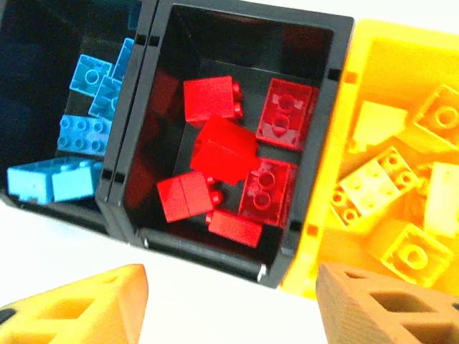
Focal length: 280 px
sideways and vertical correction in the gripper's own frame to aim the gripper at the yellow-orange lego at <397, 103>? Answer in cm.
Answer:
12.8 centimeters to the right / 2.6 centimeters up.
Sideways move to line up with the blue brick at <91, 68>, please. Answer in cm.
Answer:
12.3 centimeters to the left.
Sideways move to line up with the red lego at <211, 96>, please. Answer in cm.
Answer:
1.4 centimeters to the left.
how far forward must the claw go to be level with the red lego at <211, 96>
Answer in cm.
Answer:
Around 15.1 centimeters.
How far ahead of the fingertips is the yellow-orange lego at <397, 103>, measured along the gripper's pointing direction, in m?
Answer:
Around 0.147 meters.
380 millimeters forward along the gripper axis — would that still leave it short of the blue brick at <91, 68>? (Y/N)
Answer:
N.
